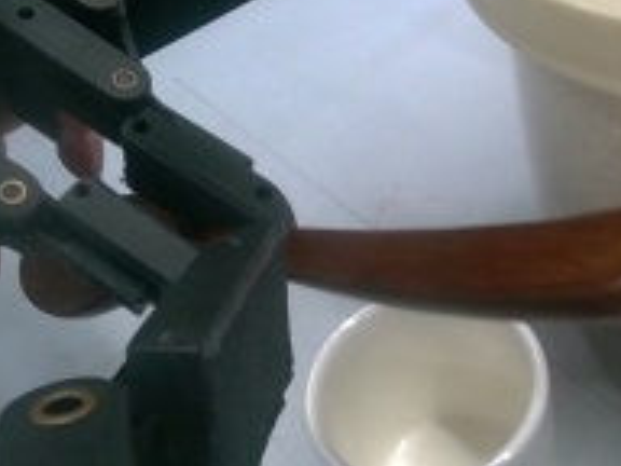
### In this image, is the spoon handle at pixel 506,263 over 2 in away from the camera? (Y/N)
Y

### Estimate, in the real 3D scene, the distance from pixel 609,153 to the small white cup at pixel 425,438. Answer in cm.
11.3 cm

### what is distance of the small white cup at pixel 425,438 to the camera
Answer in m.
0.230 m

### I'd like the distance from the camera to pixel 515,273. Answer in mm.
80 mm

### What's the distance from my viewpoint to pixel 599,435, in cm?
22.0 cm

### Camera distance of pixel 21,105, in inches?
7.0 in

